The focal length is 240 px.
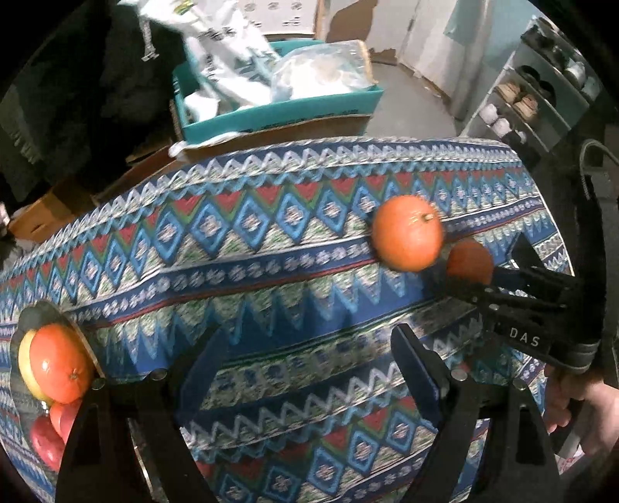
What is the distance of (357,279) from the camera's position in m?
0.197

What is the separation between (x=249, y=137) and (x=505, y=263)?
407 millimetres

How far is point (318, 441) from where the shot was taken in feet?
0.447

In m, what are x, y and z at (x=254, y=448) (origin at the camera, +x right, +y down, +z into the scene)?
(-0.037, 0.128, 0.122)

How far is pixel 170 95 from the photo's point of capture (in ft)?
1.034

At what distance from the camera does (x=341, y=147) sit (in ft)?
0.718

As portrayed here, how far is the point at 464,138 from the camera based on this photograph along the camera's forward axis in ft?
0.859

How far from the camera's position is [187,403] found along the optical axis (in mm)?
64

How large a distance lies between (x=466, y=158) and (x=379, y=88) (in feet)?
0.710

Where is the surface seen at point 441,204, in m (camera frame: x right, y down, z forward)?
(0.156, -0.067, 0.241)

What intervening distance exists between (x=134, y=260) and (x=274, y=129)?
27.2 cm

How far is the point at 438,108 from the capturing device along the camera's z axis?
3.356 feet

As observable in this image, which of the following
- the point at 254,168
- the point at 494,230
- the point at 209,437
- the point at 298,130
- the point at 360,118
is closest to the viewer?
the point at 209,437

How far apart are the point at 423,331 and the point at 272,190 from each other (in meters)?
0.183

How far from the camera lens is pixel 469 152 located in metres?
0.257

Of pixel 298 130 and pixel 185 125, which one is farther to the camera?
pixel 298 130

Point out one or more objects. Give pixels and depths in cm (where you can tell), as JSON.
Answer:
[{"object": "plate", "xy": [83, 341]}, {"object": "teal box", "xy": [279, 108], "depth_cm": 29.3}, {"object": "stemmed orange", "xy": [407, 238], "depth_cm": 16.7}, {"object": "shoe rack", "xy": [533, 96]}, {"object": "held orange", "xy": [468, 261], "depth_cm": 16.0}]

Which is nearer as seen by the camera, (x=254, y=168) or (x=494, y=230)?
(x=254, y=168)
